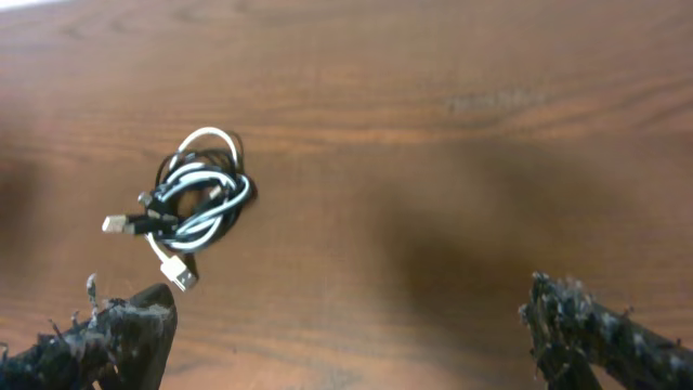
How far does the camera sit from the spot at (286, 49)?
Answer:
0.390 metres
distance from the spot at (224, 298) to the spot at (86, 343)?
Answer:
0.209 metres
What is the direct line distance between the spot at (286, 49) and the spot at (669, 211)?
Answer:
0.365 metres
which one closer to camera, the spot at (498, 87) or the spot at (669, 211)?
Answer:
The spot at (669, 211)
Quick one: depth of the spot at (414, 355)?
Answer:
0.219 metres
